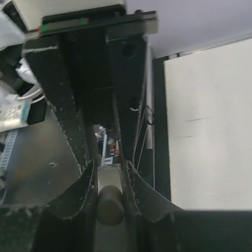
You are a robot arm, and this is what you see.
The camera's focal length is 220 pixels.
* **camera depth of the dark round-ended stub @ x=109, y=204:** 115 millimeters.
